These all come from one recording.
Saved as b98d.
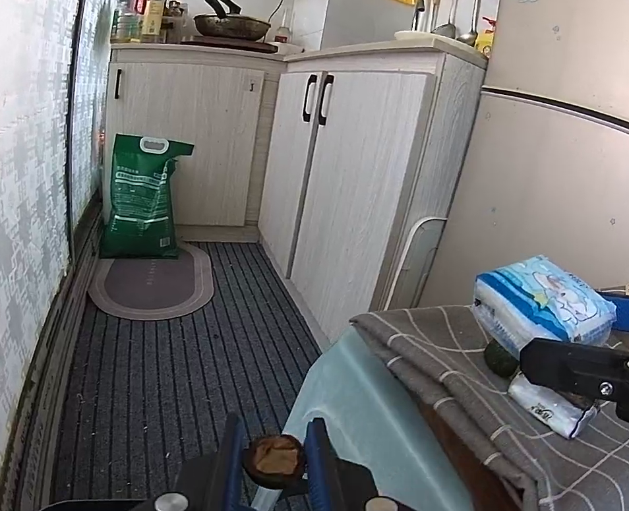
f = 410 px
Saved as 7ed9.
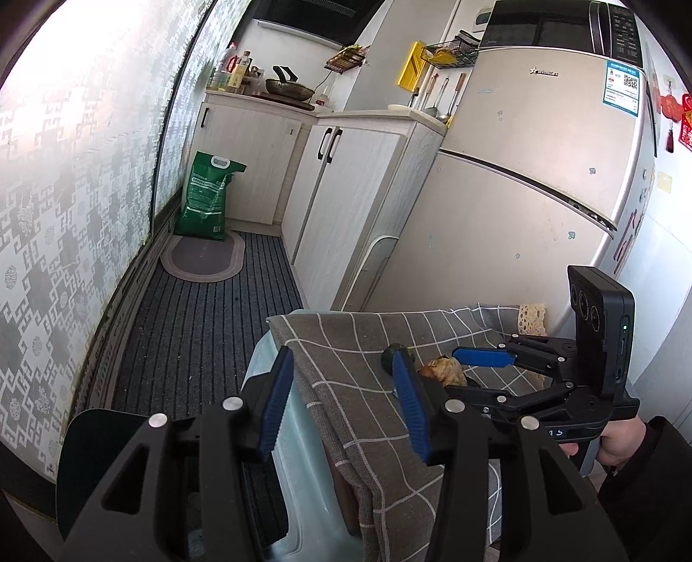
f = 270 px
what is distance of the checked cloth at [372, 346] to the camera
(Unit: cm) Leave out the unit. 22.7
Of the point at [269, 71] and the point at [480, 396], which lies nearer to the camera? point at [480, 396]
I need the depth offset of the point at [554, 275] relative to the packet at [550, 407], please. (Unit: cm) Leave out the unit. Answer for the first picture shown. -3.0
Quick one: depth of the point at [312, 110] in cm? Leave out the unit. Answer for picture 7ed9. 112.5
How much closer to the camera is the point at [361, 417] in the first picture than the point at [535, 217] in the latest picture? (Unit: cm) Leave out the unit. 5.6
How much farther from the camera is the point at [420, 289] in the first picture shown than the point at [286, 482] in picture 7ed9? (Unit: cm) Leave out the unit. 55.7
